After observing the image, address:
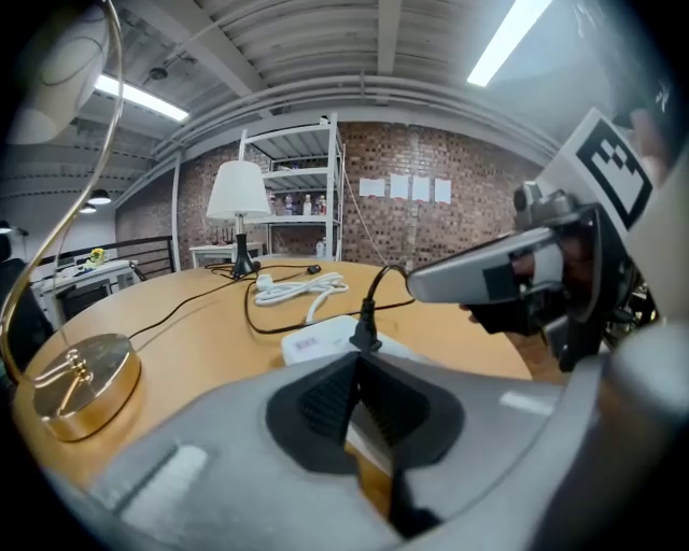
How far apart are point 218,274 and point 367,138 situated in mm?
1884

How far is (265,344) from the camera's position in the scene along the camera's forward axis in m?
0.17

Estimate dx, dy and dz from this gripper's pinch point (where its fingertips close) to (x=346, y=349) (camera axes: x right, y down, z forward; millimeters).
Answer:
(-9, 10, 19)

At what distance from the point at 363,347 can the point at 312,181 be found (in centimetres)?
160.6

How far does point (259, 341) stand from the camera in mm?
172

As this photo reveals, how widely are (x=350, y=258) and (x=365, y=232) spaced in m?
0.33

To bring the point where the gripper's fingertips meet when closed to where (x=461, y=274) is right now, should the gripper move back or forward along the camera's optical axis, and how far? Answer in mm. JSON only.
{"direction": "back", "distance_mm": 21}

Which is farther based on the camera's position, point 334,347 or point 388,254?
point 388,254

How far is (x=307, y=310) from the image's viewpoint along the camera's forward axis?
0.853ft

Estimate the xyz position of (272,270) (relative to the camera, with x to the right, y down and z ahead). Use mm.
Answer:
(-261, -10, 535)

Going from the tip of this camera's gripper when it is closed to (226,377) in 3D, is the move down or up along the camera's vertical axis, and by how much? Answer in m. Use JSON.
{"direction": "down", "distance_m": 0.041}

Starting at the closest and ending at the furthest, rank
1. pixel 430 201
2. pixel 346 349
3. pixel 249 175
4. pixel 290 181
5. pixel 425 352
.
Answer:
1. pixel 346 349
2. pixel 425 352
3. pixel 249 175
4. pixel 290 181
5. pixel 430 201

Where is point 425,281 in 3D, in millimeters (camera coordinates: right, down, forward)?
(55, 6, 108)

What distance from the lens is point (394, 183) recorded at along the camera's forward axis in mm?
1558

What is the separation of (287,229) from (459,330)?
1.83 metres

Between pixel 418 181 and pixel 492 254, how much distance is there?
1.88 meters

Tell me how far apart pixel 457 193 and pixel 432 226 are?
1.662 feet

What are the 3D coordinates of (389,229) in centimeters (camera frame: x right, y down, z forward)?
(44.7, -47.6, 168.9)

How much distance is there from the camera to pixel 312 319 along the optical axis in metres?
0.23

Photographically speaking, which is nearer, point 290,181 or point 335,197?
point 290,181

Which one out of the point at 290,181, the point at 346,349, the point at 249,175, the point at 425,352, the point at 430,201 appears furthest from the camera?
the point at 430,201

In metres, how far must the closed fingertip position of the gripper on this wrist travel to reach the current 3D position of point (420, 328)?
0.15

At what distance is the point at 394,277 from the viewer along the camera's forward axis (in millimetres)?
508

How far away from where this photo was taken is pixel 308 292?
0.33 metres

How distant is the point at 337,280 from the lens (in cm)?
37.7

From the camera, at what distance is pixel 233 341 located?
16.3 cm

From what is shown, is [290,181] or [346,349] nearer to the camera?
[346,349]
